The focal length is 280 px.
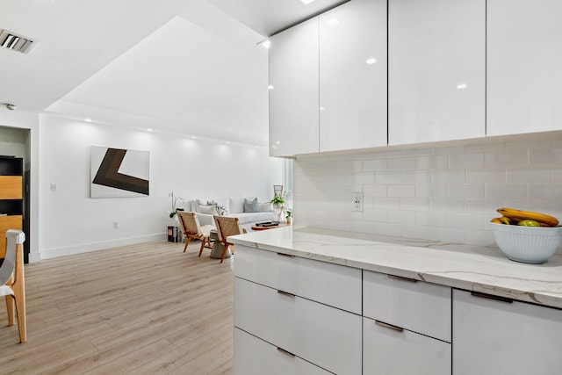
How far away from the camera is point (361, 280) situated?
1.18m

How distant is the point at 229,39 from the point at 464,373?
249cm

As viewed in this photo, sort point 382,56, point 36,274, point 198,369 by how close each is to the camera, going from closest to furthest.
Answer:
point 382,56 < point 198,369 < point 36,274

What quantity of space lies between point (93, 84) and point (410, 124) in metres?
4.09

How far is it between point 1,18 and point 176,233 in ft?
15.4

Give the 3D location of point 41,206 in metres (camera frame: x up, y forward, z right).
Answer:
(-0.32, 4.64, -3.97)

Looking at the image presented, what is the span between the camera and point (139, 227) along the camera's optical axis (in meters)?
5.88

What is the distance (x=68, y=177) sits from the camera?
195 inches

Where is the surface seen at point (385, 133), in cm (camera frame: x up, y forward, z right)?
(29, 146, 54)

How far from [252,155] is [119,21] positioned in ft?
21.7

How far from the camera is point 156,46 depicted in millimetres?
2783

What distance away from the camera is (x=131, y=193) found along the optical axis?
5.73 m

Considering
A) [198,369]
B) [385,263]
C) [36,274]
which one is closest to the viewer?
[385,263]

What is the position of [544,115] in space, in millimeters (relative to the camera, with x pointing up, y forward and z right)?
(275, 1069, 1008)

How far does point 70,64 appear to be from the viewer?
262 centimetres

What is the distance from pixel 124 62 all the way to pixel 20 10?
1.31 m

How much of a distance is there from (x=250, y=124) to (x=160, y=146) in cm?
208

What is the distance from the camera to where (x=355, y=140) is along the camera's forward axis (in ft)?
5.16

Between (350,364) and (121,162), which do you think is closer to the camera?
(350,364)

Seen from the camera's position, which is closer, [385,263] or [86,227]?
[385,263]

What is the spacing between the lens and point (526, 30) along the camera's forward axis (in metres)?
1.10

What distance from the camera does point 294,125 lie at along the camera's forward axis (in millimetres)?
1826

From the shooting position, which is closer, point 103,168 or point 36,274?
point 36,274
